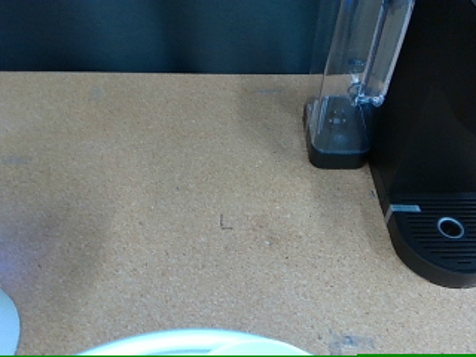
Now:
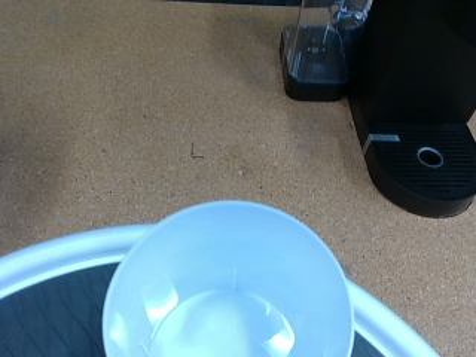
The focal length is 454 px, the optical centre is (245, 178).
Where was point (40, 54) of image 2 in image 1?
[84, 130]
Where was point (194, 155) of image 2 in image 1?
[223, 226]
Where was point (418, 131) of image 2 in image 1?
[438, 201]
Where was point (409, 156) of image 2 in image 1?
[430, 227]
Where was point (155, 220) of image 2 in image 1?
[187, 293]
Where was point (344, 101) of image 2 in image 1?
[365, 168]
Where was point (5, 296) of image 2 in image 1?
out of view
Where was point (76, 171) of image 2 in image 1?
[115, 244]
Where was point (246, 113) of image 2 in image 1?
[271, 183]
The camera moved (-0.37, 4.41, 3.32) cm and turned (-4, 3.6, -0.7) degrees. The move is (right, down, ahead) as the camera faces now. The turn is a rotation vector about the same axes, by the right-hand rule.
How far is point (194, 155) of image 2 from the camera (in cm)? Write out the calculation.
In image 1: (223, 226)
Lens distortion: small
Corrected for the turn = (223, 226) rotated by (4, -3.6, 0.7) degrees = (194, 194)
Shift in y = 194 - 155 = 39 px
Pixels from centre = 194 - 178 = 16 px
Depth = (focal length · move down - pixels from centre · move ahead) / shift = (454 · 4.41 - 16 · 3.32) / 39 = (2002.14 - 53.12) / 39 = 1949.02 / 39 = 50.0 cm
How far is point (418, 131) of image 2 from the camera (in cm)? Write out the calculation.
In image 1: (438, 201)
Lens distortion: small
Corrected for the turn = (438, 201) rotated by (4, -3.6, 0.7) degrees = (405, 171)
Shift in y = 171 - 131 = 40 px
Pixels from centre = 171 - 178 = -7 px
Depth = (focal length · move down - pixels from centre · move ahead) / shift = (454 · 4.41 - (-7) · 3.32) / 40 = (2002.14 - (-23.24)) / 40 = 2025.38 / 40 = 50.6 cm
